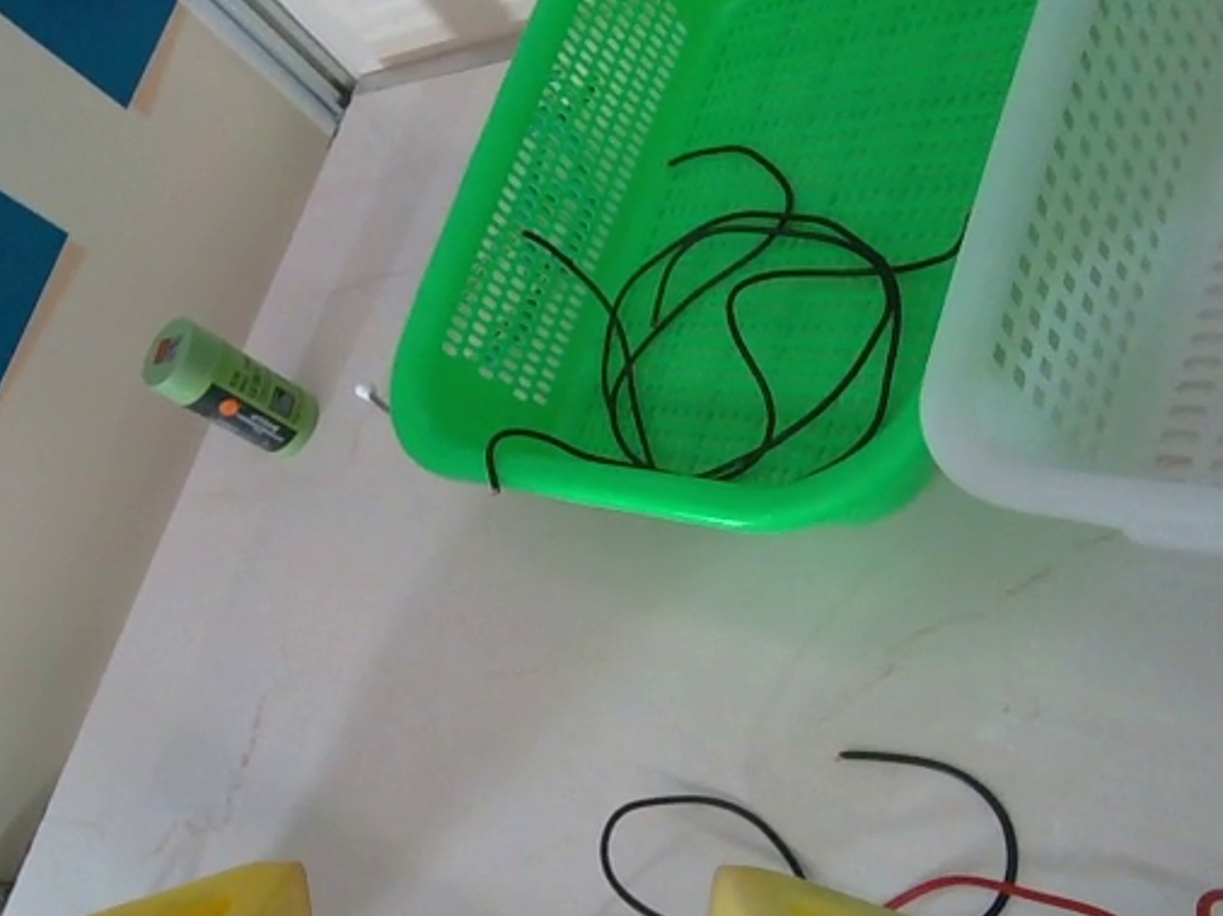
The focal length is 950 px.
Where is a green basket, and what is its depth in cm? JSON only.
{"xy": [868, 93], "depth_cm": 45.5}
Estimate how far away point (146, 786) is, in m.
0.639
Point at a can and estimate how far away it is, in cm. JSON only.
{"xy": [196, 370], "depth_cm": 58.6}
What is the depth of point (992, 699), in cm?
34.1
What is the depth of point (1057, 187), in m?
0.296
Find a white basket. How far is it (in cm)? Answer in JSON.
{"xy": [1098, 383], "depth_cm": 32.3}
